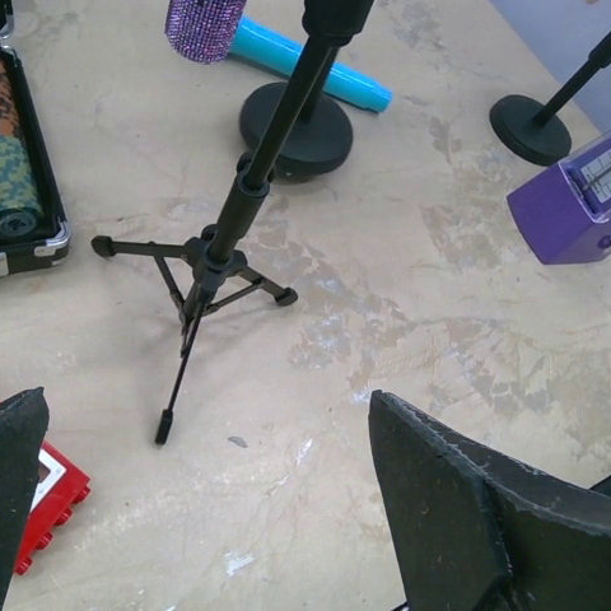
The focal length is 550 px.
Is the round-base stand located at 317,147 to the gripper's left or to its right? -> Right
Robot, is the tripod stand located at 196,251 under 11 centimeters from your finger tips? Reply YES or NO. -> NO
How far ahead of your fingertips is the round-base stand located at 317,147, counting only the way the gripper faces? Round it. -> 36 centimeters
